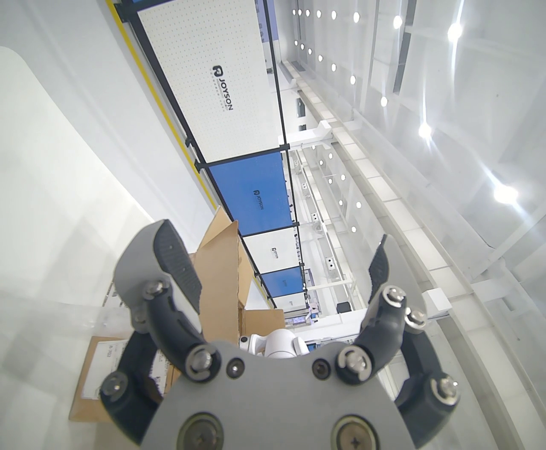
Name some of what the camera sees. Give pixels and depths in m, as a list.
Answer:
- high ceiling [469, 85]: 3.293 m

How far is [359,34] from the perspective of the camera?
17.777 feet

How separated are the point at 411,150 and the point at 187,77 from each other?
5.293m

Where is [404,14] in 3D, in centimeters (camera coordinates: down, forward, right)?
(-473.2, 408.3, 280.3)

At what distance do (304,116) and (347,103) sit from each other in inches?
64.80

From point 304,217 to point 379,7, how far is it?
6.009 meters

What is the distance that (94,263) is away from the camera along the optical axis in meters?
0.335

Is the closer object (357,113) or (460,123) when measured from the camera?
(460,123)

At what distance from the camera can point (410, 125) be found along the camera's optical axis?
15.918 feet

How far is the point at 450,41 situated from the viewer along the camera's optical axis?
11.036 ft

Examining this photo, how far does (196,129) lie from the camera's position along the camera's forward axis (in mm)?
2134

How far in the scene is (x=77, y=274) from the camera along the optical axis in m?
0.302

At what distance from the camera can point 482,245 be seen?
381.5 centimetres

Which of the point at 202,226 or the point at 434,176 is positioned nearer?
the point at 202,226

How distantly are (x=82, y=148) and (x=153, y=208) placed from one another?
1.270m

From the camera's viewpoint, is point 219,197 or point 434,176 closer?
point 219,197

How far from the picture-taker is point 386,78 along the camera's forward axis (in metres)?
5.076

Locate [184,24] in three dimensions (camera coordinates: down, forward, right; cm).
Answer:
(-162.8, 153.5, -77.0)
